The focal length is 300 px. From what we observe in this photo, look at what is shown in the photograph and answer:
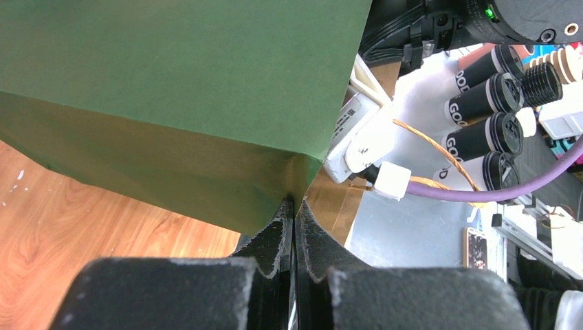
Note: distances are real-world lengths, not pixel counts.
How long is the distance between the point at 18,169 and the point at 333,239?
0.997 feet

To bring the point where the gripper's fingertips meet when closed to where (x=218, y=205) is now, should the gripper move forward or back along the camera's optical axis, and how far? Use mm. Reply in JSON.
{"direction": "forward", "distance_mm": 28}

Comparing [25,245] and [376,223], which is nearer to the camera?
[25,245]

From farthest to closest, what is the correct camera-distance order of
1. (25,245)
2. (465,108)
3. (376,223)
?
(465,108) → (376,223) → (25,245)

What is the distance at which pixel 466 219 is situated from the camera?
60.9 cm

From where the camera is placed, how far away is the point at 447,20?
17.5 cm

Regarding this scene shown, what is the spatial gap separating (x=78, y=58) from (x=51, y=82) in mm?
15

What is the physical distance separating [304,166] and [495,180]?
480 mm

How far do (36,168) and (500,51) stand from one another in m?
0.76

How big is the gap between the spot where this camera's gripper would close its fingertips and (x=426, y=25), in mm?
133

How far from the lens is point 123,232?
0.951 feet

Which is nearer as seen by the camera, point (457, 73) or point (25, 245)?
point (25, 245)

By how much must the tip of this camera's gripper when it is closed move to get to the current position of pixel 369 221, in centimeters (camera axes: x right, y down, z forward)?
(11.5, 6.6, 31.7)

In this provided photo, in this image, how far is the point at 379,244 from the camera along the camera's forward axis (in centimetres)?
46.8

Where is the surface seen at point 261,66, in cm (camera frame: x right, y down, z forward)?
(-1.3, -3.8, 11.1)

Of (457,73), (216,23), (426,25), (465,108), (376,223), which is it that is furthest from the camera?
(457,73)

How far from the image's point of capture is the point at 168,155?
0.441 feet

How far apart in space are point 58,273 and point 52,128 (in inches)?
6.96

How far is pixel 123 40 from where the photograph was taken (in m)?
0.13

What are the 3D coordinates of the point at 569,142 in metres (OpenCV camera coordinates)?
(2.890, -0.268, 3.113)

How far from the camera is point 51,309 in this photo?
252 mm

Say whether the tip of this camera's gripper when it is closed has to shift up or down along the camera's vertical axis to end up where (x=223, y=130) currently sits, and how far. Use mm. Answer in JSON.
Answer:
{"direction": "up", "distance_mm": 31}

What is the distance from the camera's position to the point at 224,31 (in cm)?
11.9

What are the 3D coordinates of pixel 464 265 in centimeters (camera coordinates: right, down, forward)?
(32.5, 18.8, 57.1)

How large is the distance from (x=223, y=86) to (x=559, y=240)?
0.97 metres

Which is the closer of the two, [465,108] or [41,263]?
[41,263]

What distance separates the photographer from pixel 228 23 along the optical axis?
12.1 cm
